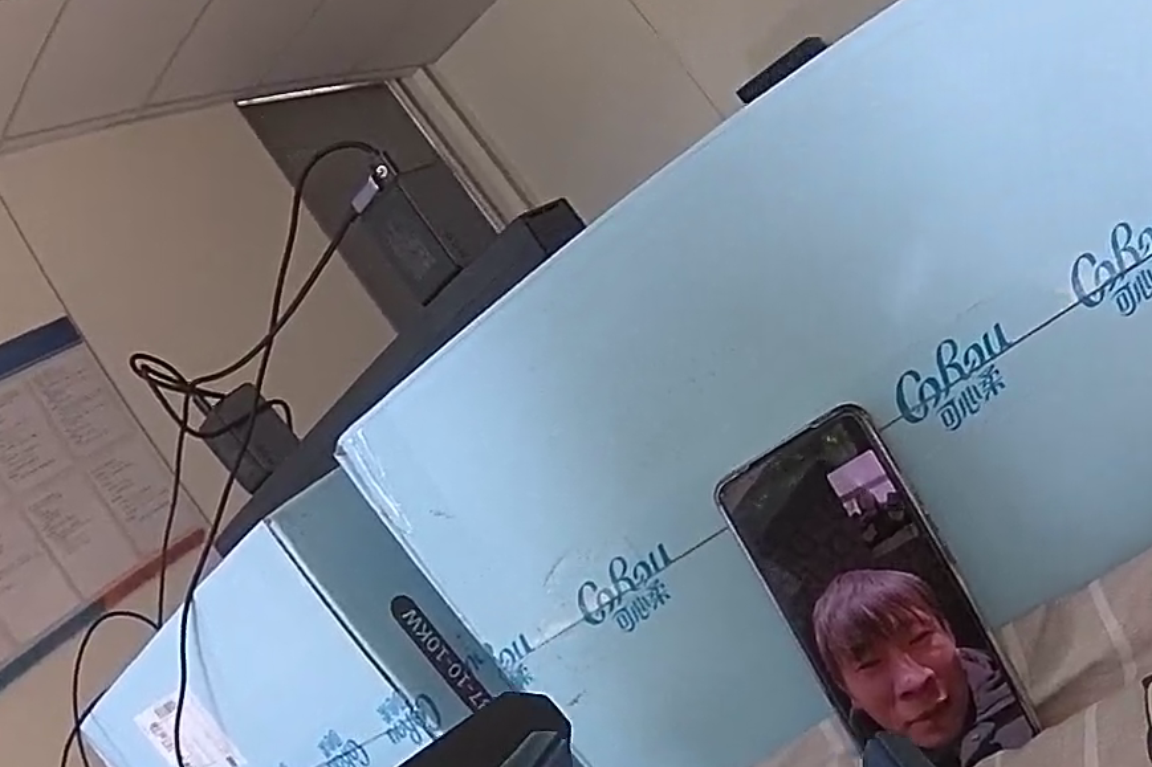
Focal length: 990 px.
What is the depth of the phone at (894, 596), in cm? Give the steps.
True size ≈ 7.4 cm
Edges: (804, 649), (952, 563)
Apparent size = √((952 - 804)² + (649 - 563)²) = 171 px
Depth = focal length × true size / apparent size = 990 × 7.4 / 171 = 42.8 cm
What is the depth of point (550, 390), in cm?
43.3
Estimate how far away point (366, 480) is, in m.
0.468
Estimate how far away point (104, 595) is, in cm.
219.3
